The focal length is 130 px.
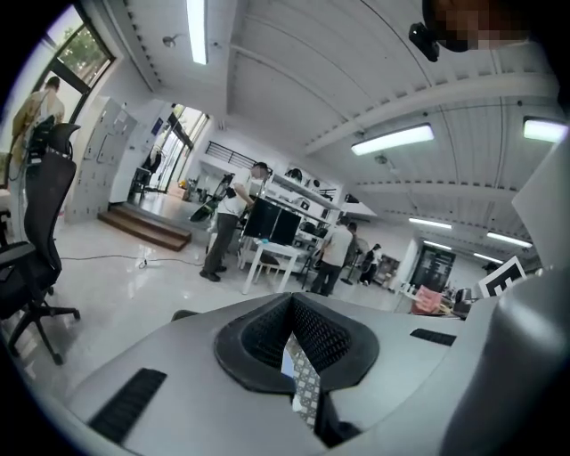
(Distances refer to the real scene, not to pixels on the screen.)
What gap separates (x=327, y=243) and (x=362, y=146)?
5.328ft

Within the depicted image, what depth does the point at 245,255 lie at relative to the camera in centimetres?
228.5

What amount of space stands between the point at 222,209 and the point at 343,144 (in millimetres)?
2413

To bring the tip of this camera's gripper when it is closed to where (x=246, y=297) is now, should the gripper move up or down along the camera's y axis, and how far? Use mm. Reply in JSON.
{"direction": "down", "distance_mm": 856}

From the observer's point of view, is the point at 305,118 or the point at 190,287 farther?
the point at 305,118

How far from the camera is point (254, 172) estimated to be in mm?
1785

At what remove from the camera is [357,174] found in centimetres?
303.4

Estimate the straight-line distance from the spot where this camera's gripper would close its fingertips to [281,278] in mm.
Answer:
2590

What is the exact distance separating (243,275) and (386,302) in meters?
3.872

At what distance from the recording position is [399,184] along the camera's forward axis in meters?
2.482

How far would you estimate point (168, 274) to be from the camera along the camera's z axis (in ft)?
4.084

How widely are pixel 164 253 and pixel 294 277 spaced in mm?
2423

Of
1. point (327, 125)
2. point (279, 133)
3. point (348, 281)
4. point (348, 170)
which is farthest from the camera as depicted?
point (348, 281)

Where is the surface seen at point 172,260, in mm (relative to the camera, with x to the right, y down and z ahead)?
(-1637, 474, 1518)

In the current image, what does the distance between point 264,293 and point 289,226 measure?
3.396 feet

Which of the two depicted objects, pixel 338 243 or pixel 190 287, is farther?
pixel 338 243

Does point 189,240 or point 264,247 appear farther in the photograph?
point 189,240

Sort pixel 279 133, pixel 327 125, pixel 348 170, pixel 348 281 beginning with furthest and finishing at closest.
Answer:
pixel 348 281
pixel 348 170
pixel 279 133
pixel 327 125

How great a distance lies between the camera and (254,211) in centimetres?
145.9

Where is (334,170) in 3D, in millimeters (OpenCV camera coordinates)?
(1206, -1494, 3311)

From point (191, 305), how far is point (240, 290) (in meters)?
0.678

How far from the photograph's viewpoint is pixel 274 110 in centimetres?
197.9

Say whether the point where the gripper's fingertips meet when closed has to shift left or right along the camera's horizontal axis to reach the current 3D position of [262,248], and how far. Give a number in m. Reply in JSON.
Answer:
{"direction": "left", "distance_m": 0.326}

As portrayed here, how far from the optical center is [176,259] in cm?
158.9

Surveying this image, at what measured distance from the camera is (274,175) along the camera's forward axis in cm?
239.5

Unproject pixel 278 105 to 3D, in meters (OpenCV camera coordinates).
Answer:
(-0.178, -2.062, 1.822)

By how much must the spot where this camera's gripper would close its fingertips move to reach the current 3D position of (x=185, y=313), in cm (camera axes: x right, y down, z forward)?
(-39.4, 27.1, 27.0)
